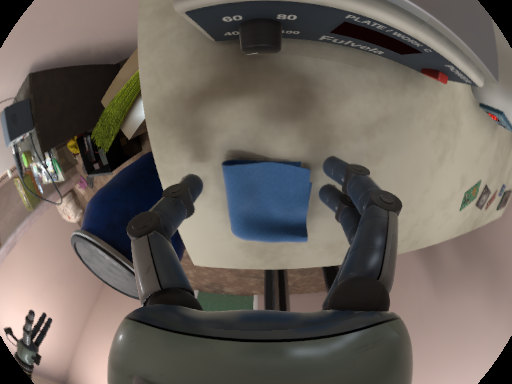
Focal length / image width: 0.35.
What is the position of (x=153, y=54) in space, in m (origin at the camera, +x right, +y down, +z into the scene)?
(-0.084, -0.113, 0.096)

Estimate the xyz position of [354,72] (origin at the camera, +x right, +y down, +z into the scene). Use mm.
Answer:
(77, -94, 101)

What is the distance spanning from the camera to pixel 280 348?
2.2 centimetres

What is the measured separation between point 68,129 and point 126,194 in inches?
21.75

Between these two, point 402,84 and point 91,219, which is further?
point 91,219

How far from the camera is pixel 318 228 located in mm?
187

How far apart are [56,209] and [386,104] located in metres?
3.032

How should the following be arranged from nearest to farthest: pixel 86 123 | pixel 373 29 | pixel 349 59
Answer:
pixel 373 29, pixel 349 59, pixel 86 123

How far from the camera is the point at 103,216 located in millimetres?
459

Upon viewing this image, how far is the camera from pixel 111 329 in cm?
134.7

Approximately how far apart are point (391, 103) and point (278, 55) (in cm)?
10.5

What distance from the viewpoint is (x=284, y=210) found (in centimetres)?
16.4

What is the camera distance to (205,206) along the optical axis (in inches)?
6.92

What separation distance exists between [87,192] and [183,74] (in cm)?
216.6

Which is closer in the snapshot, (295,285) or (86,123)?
(86,123)

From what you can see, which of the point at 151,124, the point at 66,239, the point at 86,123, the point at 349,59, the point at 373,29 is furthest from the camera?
the point at 66,239

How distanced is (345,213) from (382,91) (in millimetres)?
111

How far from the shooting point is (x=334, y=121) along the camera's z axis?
0.125 meters

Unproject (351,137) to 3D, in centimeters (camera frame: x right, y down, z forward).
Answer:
(8.2, -4.7, 13.1)

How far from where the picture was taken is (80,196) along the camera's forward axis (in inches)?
53.39

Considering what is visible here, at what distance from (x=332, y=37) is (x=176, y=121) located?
0.133 metres

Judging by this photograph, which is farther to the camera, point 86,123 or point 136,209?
point 86,123

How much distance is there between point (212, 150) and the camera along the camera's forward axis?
0.471ft
